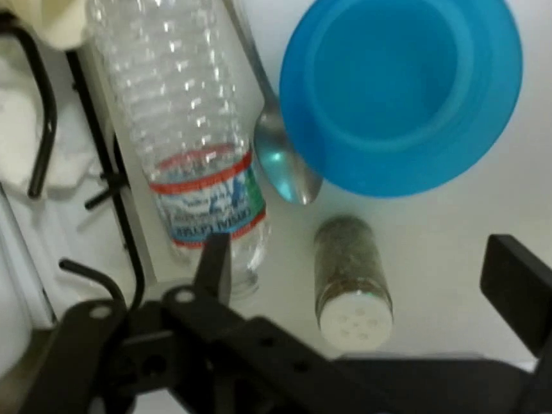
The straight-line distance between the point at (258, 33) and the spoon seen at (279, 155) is 2.9 inches.
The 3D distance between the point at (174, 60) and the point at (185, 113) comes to 1.1 inches.
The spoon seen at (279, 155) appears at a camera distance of 11.2 inches.
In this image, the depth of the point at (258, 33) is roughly 10.9 inches.
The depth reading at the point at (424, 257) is 13.4 inches.
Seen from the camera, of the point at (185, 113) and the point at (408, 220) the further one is the point at (408, 220).
